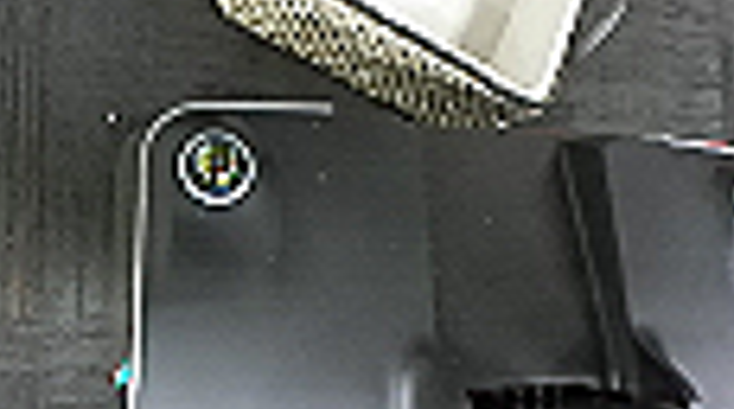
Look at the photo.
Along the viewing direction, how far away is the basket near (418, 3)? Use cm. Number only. 81.2
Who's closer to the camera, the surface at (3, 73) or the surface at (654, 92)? surface at (3, 73)
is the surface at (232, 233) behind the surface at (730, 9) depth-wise Nope
